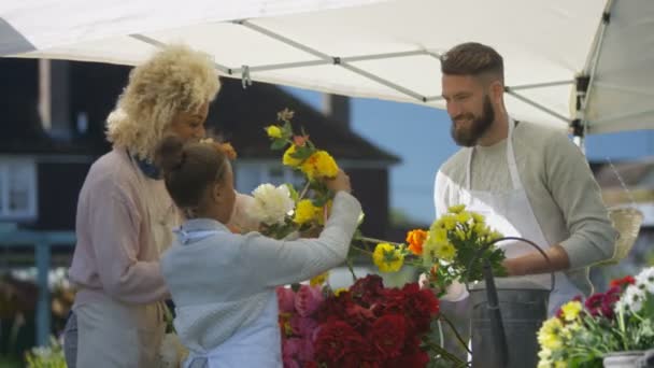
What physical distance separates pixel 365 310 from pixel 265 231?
1.27 feet

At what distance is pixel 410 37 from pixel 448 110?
1.20m

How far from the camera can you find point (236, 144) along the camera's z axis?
3516 centimetres

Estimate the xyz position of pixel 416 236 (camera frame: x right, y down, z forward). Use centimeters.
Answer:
(26, 15, 391)

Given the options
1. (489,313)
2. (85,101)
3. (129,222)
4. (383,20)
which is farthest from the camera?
(85,101)

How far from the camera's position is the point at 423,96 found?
19.4 feet

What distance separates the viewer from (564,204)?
13.3 feet

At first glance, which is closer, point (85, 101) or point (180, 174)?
point (180, 174)

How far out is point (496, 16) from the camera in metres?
5.05

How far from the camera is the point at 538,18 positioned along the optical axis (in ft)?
16.7

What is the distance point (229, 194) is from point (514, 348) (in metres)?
0.83

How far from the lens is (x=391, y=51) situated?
5480 mm

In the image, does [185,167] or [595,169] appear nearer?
[185,167]

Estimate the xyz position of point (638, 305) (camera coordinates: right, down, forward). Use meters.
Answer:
(0.65, 0.25, 2.81)

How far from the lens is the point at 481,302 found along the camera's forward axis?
344cm

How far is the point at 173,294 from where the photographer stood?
3.51 meters

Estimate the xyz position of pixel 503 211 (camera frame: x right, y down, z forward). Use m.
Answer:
(0.55, 0.08, 4.13)

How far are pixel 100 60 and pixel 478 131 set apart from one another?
162 centimetres

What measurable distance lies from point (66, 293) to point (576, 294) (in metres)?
14.5

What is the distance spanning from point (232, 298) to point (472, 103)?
1.14 m

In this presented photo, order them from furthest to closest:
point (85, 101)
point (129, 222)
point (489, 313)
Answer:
1. point (85, 101)
2. point (129, 222)
3. point (489, 313)

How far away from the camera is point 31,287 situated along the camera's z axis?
25.0 metres
